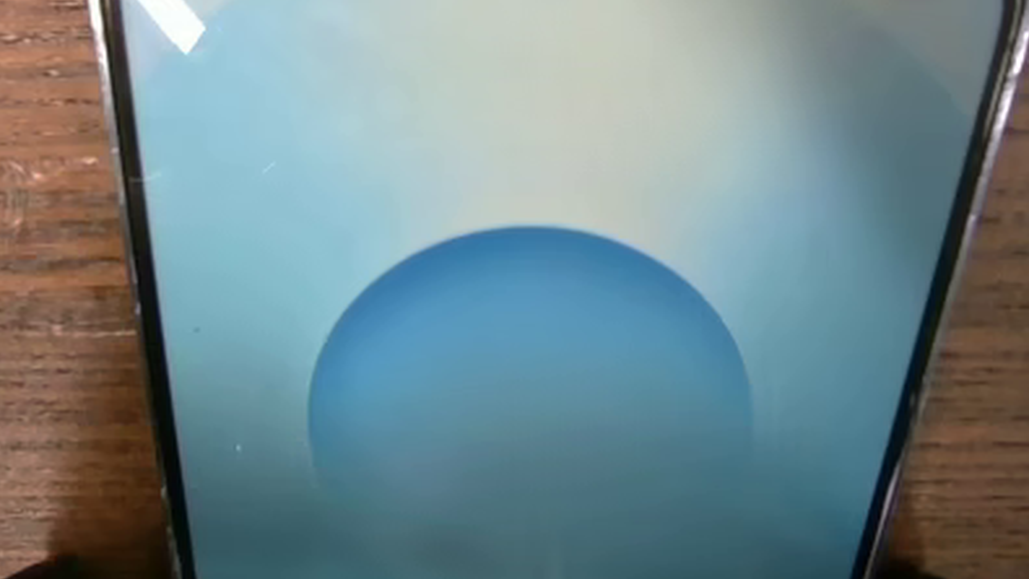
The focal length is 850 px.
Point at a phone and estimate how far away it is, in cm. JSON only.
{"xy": [559, 125], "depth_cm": 7.1}
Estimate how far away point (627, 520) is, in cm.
8.7
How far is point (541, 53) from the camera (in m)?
0.068
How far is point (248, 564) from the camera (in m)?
0.090
